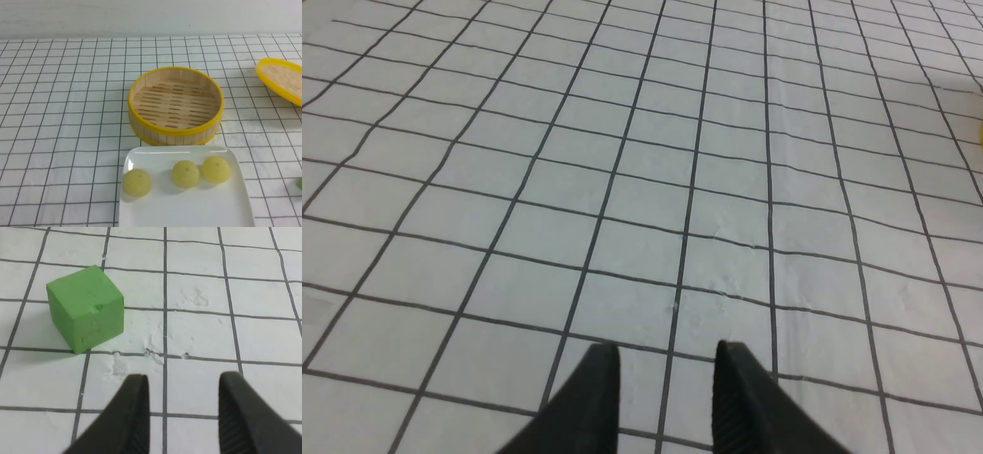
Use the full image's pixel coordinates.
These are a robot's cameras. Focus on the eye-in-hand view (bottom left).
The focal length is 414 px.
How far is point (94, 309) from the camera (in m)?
0.237
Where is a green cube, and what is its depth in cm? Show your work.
Pixel: (85, 307)
Edges: (72, 273), (103, 342)
Size in pixels = sqrt((103 - 72)^2 + (342 - 273)^2) = 76 px
True size ≈ 4.7 cm
Distance = focal length * true size / size in pixels = 414 * 4.7 / 76 = 25.6 cm
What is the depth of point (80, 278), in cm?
25.1
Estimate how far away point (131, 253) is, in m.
0.330
